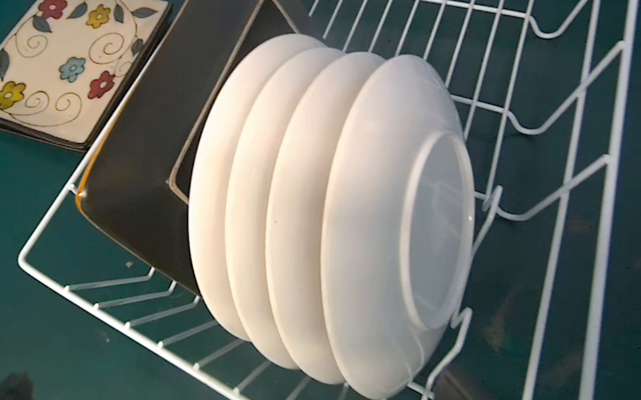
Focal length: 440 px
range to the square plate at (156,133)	22.0 cm
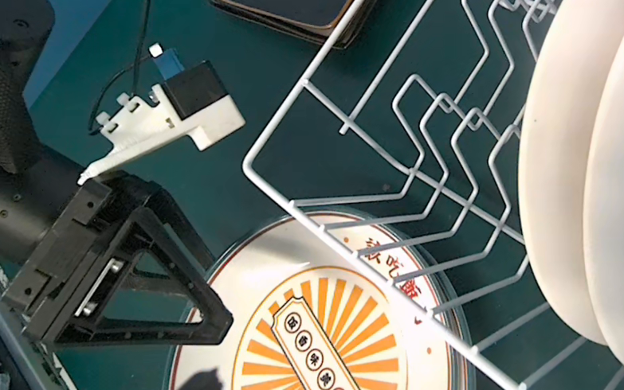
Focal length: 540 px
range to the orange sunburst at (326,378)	39.3 cm
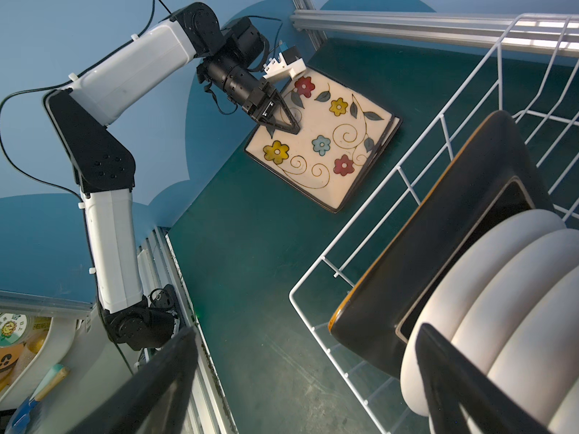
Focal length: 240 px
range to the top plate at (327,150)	45.3 cm
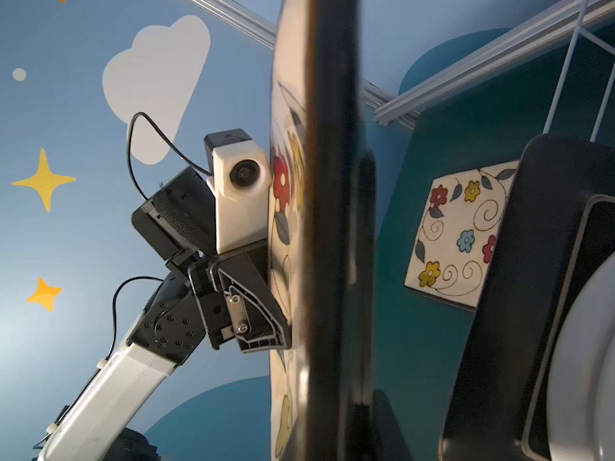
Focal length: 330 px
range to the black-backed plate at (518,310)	17.4 cm
